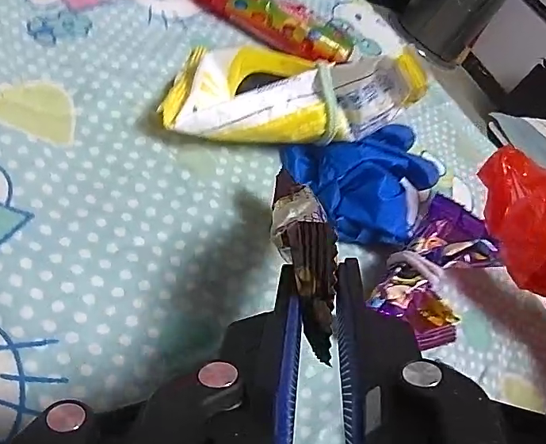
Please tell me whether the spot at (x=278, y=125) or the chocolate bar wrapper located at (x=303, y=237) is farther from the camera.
The spot at (x=278, y=125).
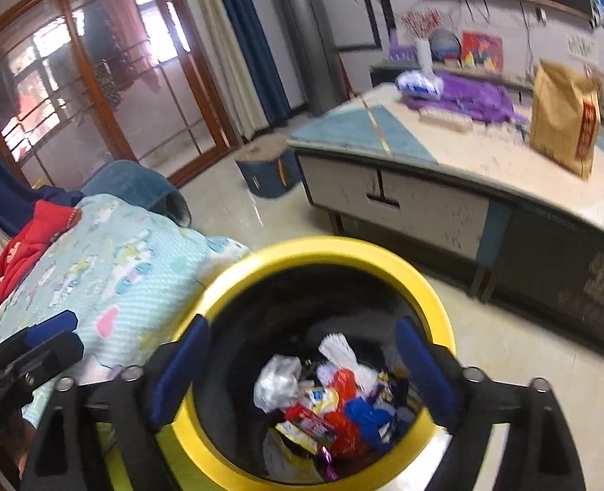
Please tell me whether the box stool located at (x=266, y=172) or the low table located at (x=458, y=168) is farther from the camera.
The box stool.
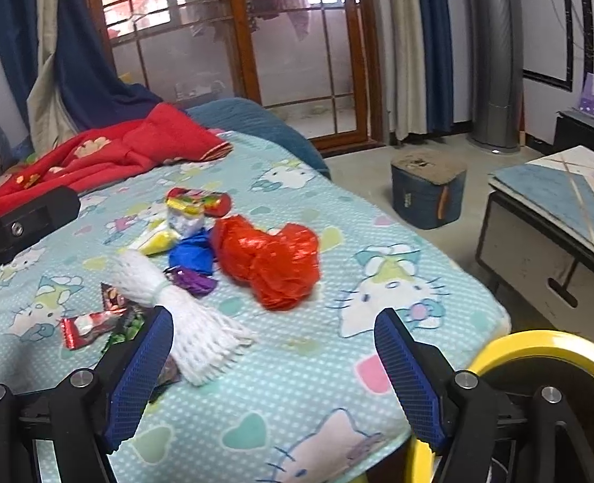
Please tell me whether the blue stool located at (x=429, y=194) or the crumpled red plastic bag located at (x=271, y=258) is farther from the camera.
The blue stool.
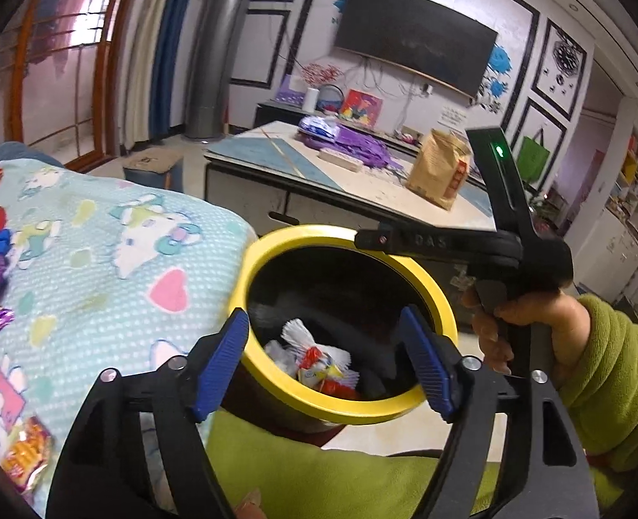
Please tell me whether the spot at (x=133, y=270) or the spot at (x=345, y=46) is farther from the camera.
The spot at (x=345, y=46).
